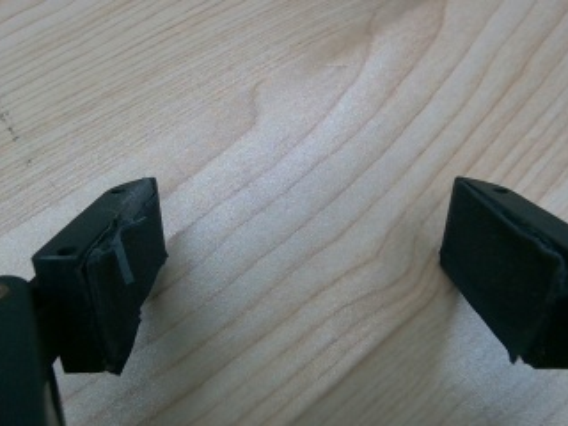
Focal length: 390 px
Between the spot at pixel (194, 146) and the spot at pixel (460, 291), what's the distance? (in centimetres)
8.5 centimetres

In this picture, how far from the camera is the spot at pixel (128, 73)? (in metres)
0.130 metres

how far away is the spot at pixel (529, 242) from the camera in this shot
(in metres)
0.067 metres

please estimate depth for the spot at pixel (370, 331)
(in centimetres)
9.8 centimetres

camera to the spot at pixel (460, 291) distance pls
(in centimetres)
9.7 centimetres

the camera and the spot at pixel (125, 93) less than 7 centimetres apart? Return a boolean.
False

